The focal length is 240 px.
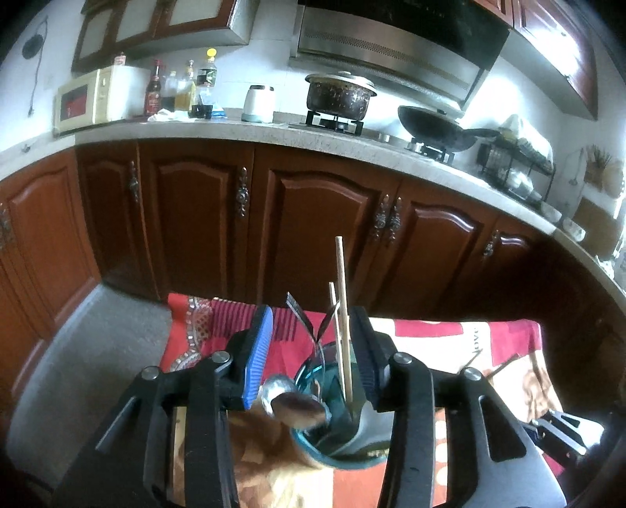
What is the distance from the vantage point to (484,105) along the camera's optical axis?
0.822 meters

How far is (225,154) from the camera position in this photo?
1.926 feet

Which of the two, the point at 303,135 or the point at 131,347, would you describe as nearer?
the point at 303,135

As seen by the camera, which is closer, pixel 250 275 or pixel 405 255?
pixel 405 255

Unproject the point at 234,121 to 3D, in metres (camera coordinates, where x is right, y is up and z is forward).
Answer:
(-0.216, 0.391, 0.600)

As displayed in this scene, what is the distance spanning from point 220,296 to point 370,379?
2.878ft

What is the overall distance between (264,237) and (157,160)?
42.9 centimetres

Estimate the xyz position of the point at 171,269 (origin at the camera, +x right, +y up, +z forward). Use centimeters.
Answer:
(-52.6, -5.0, 81.4)

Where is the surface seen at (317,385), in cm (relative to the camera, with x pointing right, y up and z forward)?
(0.8, -12.8, 21.4)

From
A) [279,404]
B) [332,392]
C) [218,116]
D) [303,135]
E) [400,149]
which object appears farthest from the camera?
[218,116]

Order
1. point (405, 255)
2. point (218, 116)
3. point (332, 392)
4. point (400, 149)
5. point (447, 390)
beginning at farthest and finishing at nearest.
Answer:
point (218, 116) → point (405, 255) → point (400, 149) → point (332, 392) → point (447, 390)

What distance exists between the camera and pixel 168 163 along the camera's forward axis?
599mm

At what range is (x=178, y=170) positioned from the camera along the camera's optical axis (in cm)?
61.3

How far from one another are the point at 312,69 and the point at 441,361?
1.194 m

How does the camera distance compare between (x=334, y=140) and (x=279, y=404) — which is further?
(x=334, y=140)

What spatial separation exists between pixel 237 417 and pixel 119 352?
83.1 centimetres

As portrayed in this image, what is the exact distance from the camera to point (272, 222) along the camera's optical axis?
27.34 inches

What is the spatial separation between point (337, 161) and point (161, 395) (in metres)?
0.616

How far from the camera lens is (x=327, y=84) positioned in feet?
2.033

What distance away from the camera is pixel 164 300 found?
0.911 metres

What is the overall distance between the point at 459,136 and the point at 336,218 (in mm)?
529

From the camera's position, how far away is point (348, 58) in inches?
31.46

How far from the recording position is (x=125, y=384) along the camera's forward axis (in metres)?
0.601
